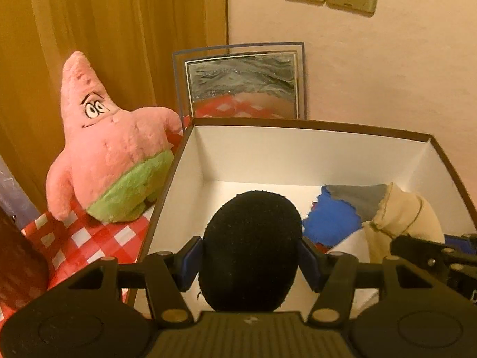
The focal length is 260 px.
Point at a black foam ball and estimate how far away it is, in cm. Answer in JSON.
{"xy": [249, 267], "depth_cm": 12.0}
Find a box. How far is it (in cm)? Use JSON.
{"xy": [225, 158], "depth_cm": 36.5}
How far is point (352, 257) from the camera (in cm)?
9.6
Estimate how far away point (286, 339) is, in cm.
5.2
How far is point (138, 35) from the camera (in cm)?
35.5
